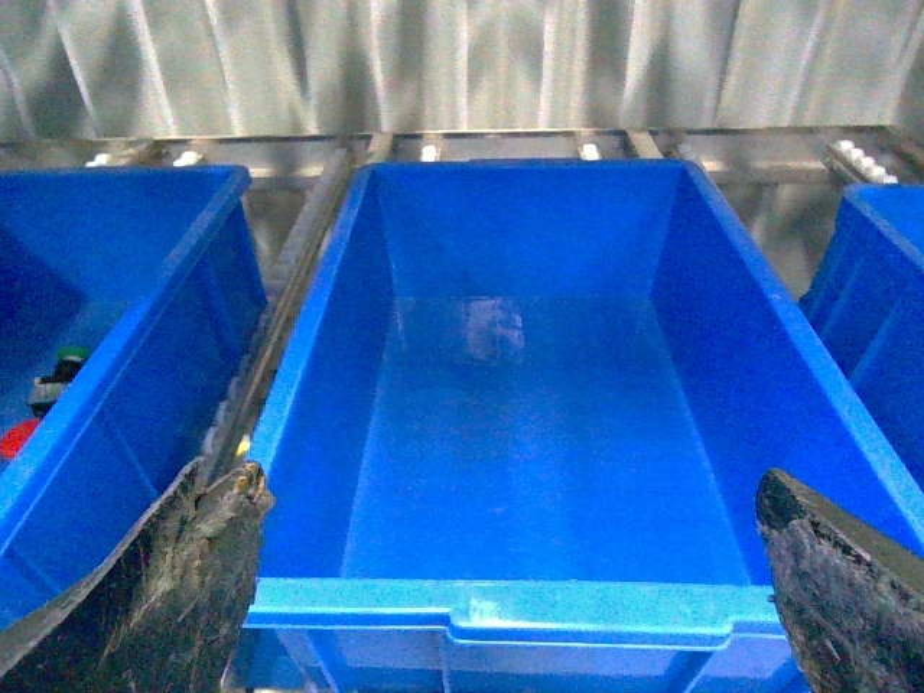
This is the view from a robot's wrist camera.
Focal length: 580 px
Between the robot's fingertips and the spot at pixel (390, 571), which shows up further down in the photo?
the spot at pixel (390, 571)
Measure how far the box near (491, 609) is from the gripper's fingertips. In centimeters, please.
about 16.3 cm
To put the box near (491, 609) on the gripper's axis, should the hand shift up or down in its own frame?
down
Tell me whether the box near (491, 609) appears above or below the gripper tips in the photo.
below
